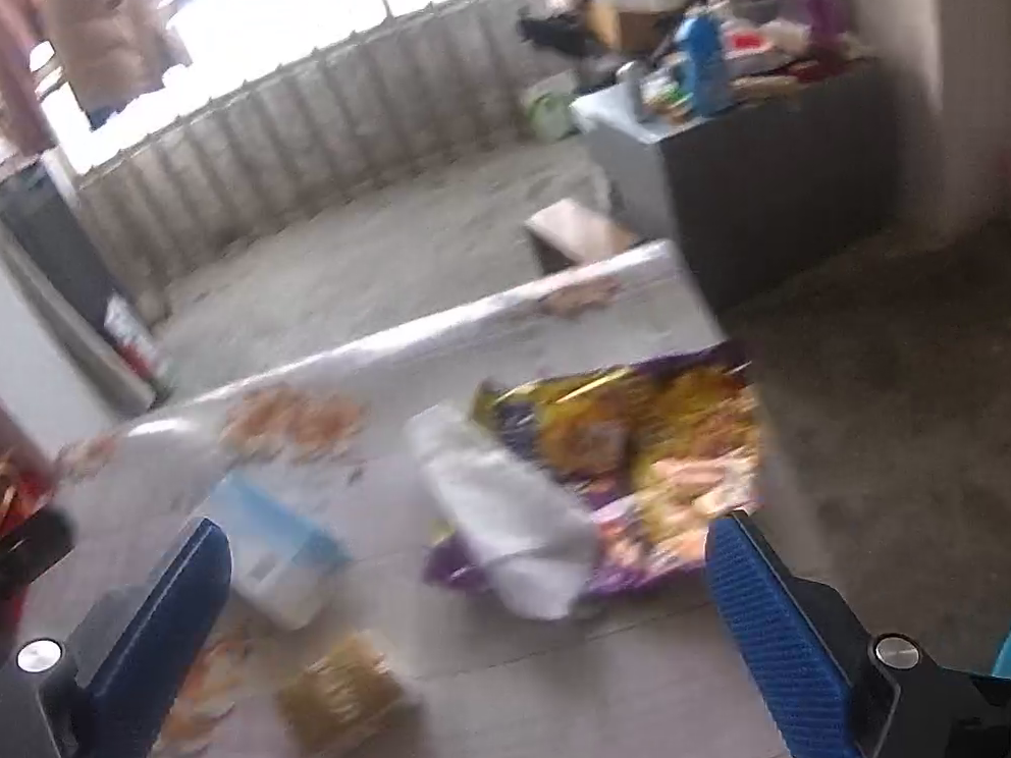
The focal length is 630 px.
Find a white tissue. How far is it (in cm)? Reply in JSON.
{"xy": [531, 535], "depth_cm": 38.3}
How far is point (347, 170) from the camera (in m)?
2.37
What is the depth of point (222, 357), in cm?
181.4
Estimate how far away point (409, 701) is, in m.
0.34
